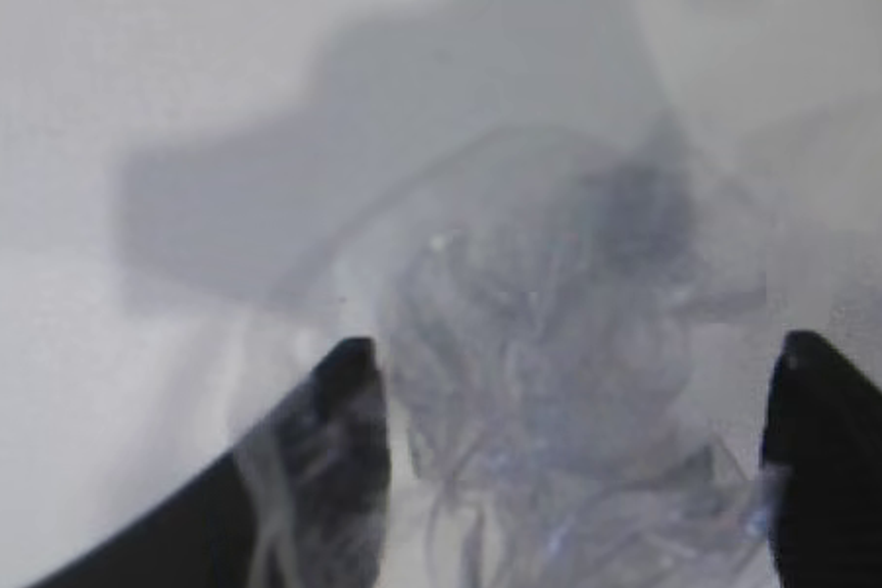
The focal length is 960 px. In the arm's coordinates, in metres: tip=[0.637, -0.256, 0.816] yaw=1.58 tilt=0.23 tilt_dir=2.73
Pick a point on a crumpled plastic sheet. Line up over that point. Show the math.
Crumpled plastic sheet: at (569, 416)
Spot straight below the gripper: (567, 341)
Offset right in the image ≈ 0.000 m
Offset up in the image ≈ -0.009 m
Image right, in the arm's axes = (cos(yaw), sin(yaw)) = (cos(1.58), sin(1.58)) = (-0.009, 1.000)
Image up, in the arm's axes = (-sin(yaw), cos(yaw)) = (-1.000, -0.009)
Move = offset right * image right + offset up * image up = 0.000 * (-0.009, 1.000) + (-0.009) * (-1.000, -0.009) = (0.009, 0.000) m
Target = tip + move = (0.637, -0.256) + (0.009, 0.000) = (0.646, -0.256) m
Distance to move = sqrt(0.009^2 + 0.000^2) = 0.009 m
Lined up before the move (within 0.02 m)? 0.009 < 0.02, so yes
